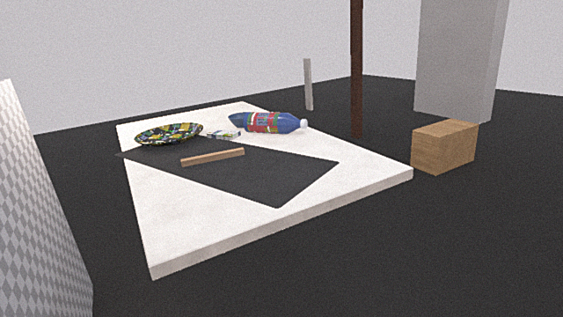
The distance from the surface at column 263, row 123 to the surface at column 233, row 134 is 10 cm.
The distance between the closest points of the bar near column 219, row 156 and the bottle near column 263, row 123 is 15 cm.
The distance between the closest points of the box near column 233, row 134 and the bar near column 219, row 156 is 13 cm.
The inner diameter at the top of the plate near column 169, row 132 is 22 cm.
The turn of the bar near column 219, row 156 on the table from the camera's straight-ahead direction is 73 degrees.
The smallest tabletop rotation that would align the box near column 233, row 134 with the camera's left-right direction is 29 degrees.
